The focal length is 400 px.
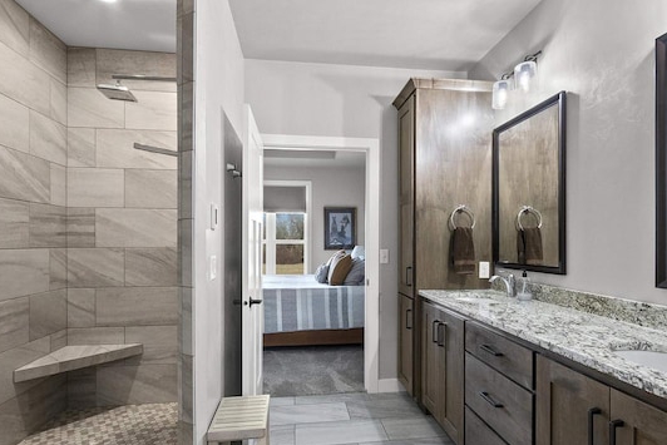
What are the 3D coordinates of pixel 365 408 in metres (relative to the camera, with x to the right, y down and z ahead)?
(0.24, 1.36, 2.90)

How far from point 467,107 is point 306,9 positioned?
4.16ft

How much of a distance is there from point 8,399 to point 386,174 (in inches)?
110

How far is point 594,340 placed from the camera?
1.39 meters

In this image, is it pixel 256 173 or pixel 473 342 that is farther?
pixel 256 173

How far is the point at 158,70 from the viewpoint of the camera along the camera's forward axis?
2.74 meters

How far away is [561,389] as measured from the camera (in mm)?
1309

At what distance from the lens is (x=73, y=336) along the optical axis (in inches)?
104

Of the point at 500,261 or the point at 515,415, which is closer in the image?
the point at 515,415

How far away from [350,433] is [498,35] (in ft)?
9.33

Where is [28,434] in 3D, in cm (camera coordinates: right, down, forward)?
(-175, 122, 234)

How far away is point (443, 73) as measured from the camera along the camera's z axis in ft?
11.2

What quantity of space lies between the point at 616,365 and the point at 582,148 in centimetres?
134

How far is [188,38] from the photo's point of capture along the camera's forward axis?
1.59 metres

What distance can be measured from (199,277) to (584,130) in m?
1.99

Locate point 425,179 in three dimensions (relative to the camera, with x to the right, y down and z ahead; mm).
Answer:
(649, -296, 2832)

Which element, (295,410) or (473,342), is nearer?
(473,342)

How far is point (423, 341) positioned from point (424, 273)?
0.47m

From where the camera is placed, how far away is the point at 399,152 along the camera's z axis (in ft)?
10.8

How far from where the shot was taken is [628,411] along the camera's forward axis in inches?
40.8

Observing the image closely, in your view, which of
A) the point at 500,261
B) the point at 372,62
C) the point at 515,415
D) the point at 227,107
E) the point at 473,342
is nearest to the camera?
the point at 515,415

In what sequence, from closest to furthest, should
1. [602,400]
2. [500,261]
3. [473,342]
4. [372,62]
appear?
[602,400]
[473,342]
[500,261]
[372,62]

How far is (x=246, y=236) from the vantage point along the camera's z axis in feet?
7.19
